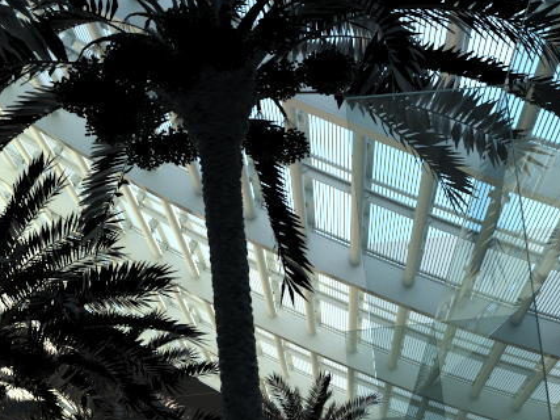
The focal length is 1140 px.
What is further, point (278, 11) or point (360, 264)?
point (360, 264)

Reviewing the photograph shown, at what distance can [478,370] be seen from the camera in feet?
11.0

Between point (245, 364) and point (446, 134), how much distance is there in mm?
3483

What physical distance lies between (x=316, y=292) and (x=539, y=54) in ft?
63.4

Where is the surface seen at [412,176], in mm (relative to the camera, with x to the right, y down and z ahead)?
(410, -101, 3584)

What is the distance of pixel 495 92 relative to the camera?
12.0ft

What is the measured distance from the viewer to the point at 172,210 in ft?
71.8

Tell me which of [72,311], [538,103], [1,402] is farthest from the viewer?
[1,402]

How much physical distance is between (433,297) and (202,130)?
4.08 m

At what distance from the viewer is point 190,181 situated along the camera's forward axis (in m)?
19.9

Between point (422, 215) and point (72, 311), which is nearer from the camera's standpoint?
point (422, 215)

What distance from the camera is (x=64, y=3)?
7.63 m

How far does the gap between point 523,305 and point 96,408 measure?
538 inches

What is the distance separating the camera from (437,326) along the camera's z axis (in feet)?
11.2

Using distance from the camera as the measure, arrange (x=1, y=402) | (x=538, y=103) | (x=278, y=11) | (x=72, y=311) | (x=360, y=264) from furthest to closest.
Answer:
(x=360, y=264), (x=1, y=402), (x=72, y=311), (x=278, y=11), (x=538, y=103)

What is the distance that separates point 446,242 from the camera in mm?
3503

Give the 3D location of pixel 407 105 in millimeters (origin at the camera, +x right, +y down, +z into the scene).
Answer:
(401, -321, 3667)

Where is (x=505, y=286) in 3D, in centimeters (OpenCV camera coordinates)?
(68, 23, 344)

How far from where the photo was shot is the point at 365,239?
11.5 ft

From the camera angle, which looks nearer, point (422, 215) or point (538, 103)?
point (538, 103)

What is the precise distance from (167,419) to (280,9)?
7.89 metres

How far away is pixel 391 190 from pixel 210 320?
84.6 ft

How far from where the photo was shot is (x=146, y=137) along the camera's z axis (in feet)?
25.5
